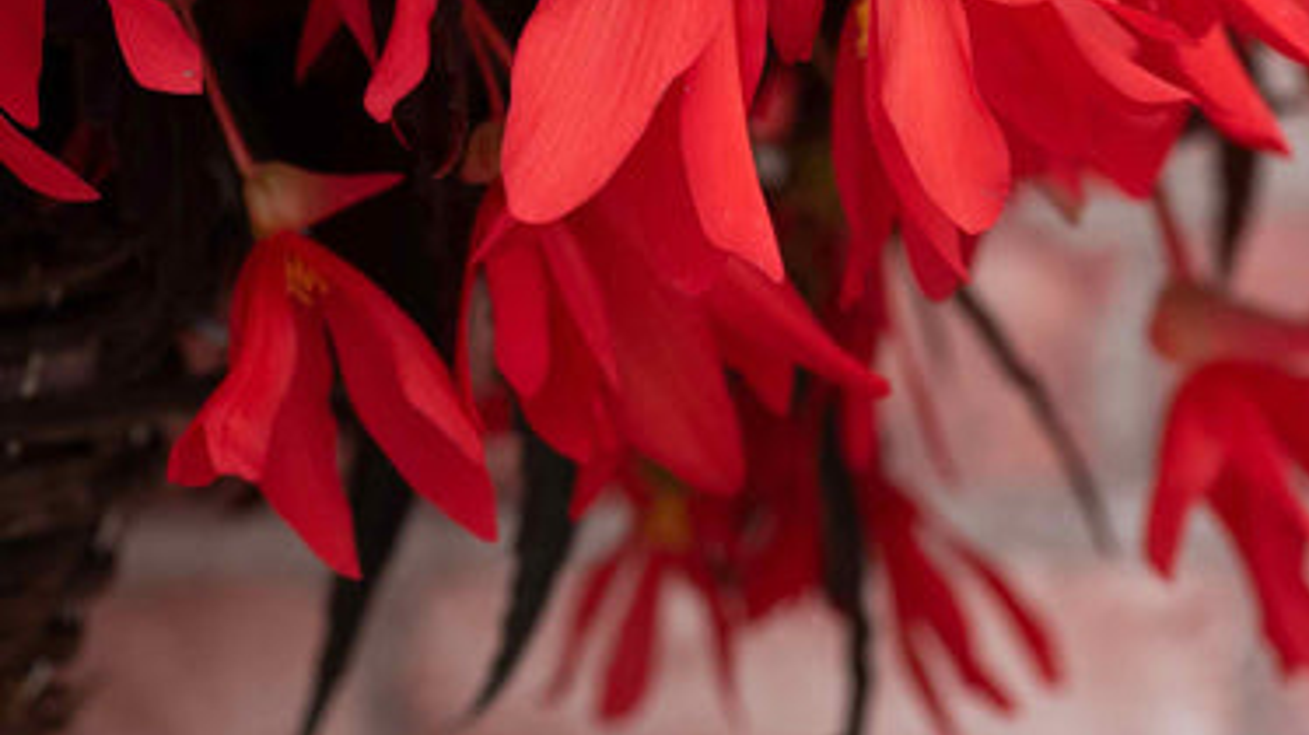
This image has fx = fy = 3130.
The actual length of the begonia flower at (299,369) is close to 6.2 cm.
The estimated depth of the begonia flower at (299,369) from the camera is 47.9 cm.
